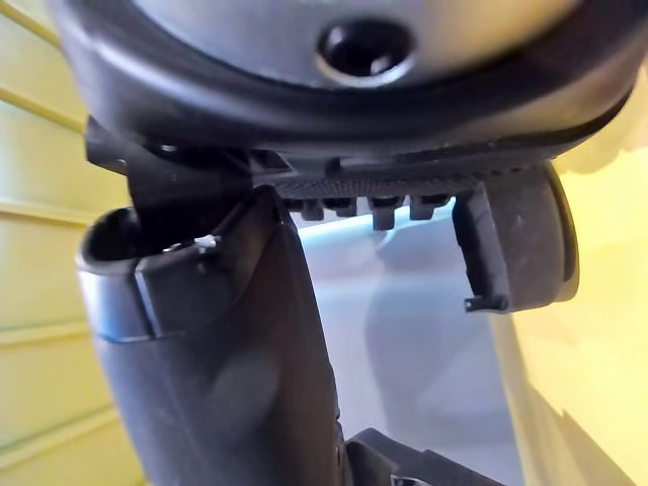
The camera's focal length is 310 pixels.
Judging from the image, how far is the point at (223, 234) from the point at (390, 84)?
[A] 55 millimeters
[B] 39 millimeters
[B]
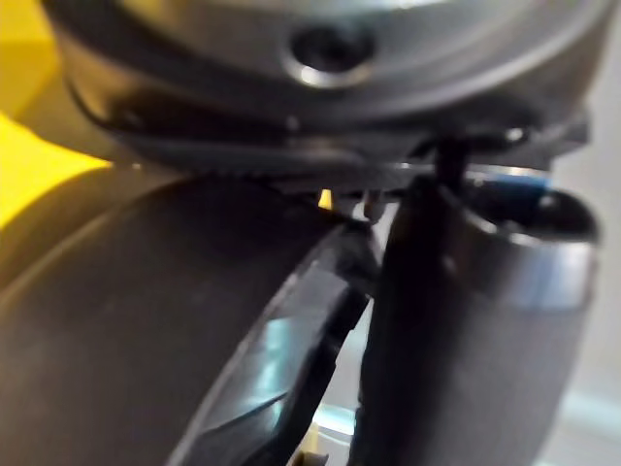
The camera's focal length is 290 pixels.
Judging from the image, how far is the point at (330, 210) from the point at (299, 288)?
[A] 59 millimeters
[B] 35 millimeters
[B]
